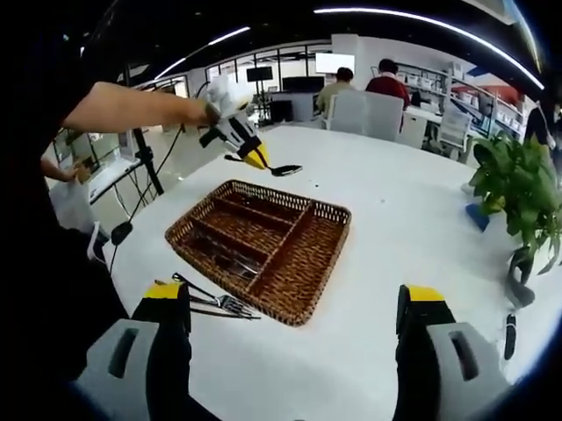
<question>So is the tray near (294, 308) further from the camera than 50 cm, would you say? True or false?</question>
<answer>false</answer>
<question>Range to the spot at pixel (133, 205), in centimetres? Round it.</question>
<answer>~200 cm</answer>
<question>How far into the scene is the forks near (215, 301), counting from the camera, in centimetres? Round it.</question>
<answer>~28 cm</answer>
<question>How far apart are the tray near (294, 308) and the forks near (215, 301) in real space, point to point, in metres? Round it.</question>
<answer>~0.14 m</answer>
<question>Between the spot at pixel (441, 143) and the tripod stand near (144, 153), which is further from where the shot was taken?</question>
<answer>the spot at pixel (441, 143)</answer>
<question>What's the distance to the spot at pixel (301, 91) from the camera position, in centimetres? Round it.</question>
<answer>~380 cm</answer>
